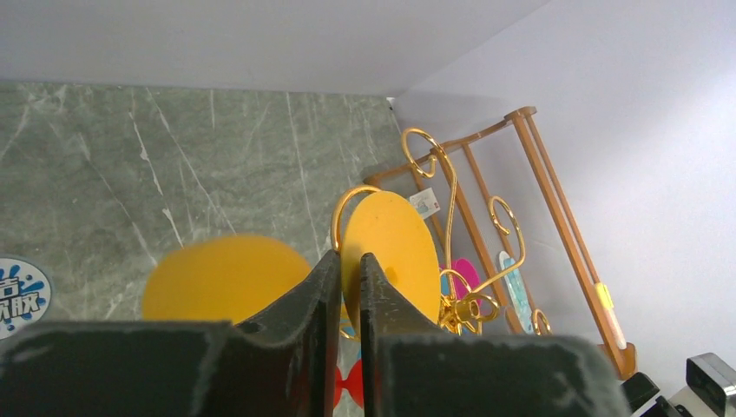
Q: how far away is the surface at (597,129) from the camera in this shot
I need it in inches. Format: JSON
A: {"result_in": 28.7}
Q: Let me know the depth of the surface at (569,77). I need it in inches. Format: JSON
A: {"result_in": 29.0}
Q: What is the depth value of the surface at (489,387)? I need it in inches. Format: JSON
A: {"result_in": 1.2}
Q: What's the distance between the surface at (391,289) and the surface at (193,83)? I need it in inches. Format: JSON
A: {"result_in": 20.4}
Q: So how far away from us is the surface at (436,43) in this picture? I need it in inches. Format: JSON
A: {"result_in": 28.4}
Q: 50 inches: is the surface at (556,200) farther than that from the camera? Format: JSON
A: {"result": false}
Q: Where along the depth axis is the surface at (193,83), counting from the camera? I need it in inches. Format: JSON
A: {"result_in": 20.2}
